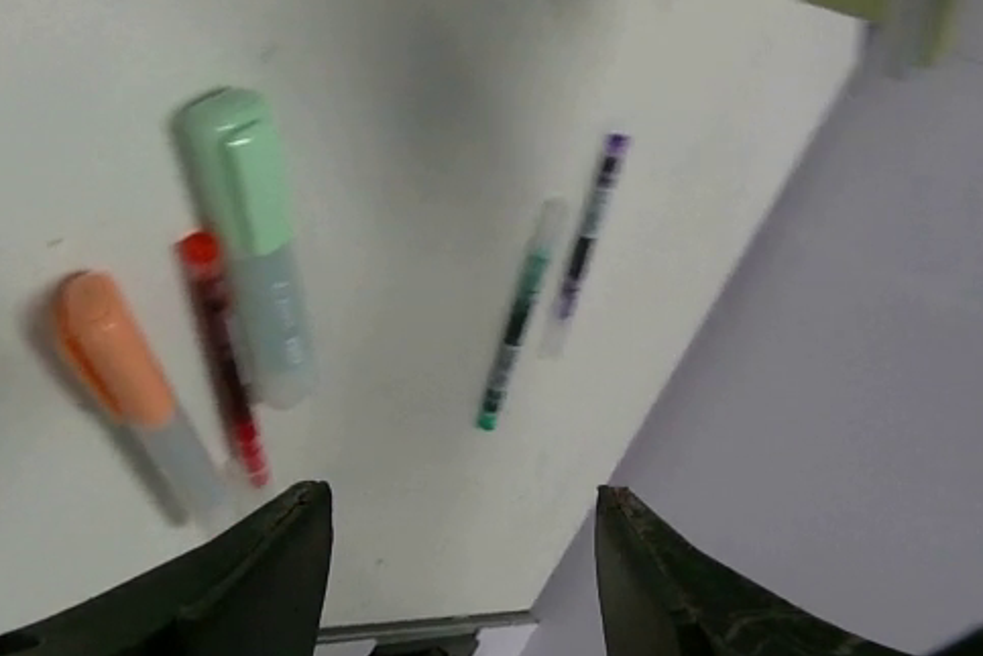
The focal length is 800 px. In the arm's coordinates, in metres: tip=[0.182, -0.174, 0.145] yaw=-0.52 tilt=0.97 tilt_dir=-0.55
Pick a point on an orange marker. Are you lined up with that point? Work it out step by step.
Orange marker: pixel (119, 363)
Going straight down, the gripper lands at: (33, 238)
Gap right in the picture ≈ -0.003 m
Gap up in the picture ≈ -0.032 m
Picture right, in the arm's axes = (cos(yaw), sin(yaw)) = (cos(-0.52), sin(-0.52)) = (0.868, -0.497)
Picture up, in the arm's axes = (-sin(yaw), cos(yaw)) = (0.497, 0.868)
Move = gap right × picture right + gap up × picture up = -0.003 × (0.868, -0.497) + (-0.032) × (0.497, 0.868) = (-0.019, -0.026) m
New position = tip + move = (0.182, -0.174) + (-0.019, -0.026) = (0.163, -0.200) m
Distance to move = √((-0.019)² + (-0.026)²) = 0.032 m
Lined up (within 0.02 m)? 0.032 ≥ 0.02, so no
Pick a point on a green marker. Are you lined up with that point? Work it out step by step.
Green marker: pixel (251, 241)
Going straight down, the gripper lands at: (33, 238)
Gap right in the picture ≈ 0.050 m
Gap up in the picture ≈ -0.028 m
Picture right, in the arm's axes = (cos(yaw), sin(yaw)) = (cos(-0.52), sin(-0.52)) = (0.868, -0.497)
Picture up, in the arm's axes = (-sin(yaw), cos(yaw)) = (0.497, 0.868)
Move = gap right × picture right + gap up × picture up = 0.050 × (0.868, -0.497) + (-0.028) × (0.497, 0.868) = (0.029, -0.049) m
New position = tip + move = (0.182, -0.174) + (0.029, -0.049) = (0.211, -0.223) m
Distance to move = √(0.029² + (-0.049)²) = 0.057 m
Lined up (within 0.02 m)? 0.057 ≥ 0.02, so no
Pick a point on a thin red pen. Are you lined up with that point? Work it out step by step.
Thin red pen: pixel (222, 351)
Going straight down, the gripper lands at: (33, 238)
Gap right in the picture ≈ 0.033 m
Gap up in the picture ≈ -0.068 m
Picture right, in the arm's axes = (cos(yaw), sin(yaw)) = (cos(-0.52), sin(-0.52)) = (0.868, -0.497)
Picture up, in the arm's axes = (-sin(yaw), cos(yaw)) = (0.497, 0.868)
Move = gap right × picture right + gap up × picture up = 0.033 × (0.868, -0.497) + (-0.068) × (0.497, 0.868) = (-0.005, -0.075) m
New position = tip + move = (0.182, -0.174) + (-0.005, -0.075) = (0.177, -0.249) m
Distance to move = √((-0.005)² + (-0.075)²) = 0.075 m
Lined up (within 0.02 m)? 0.075 ≥ 0.02, so no
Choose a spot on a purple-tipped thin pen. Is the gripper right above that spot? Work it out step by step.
Purple-tipped thin pen: pixel (587, 219)
Going straight down, the gripper lands at: (33, 238)
Gap right in the picture ≈ 0.268 m
Gap up in the picture ≈ -0.164 m, ignoring height (the point only appears above the landing spot because of the viewpoint)
Picture right, in the arm's axes = (cos(yaw), sin(yaw)) = (cos(-0.52), sin(-0.52)) = (0.868, -0.497)
Picture up, in the arm's axes = (-sin(yaw), cos(yaw)) = (0.497, 0.868)
Move = gap right × picture right + gap up × picture up = 0.268 × (0.868, -0.497) + (-0.164) × (0.497, 0.868) = (0.151, -0.276) m
New position = tip + move = (0.182, -0.174) + (0.151, -0.276) = (0.333, -0.450) m
Distance to move = √(0.151² + (-0.276)²) = 0.315 m
Lined up (within 0.02 m)? 0.315 ≥ 0.02, so no
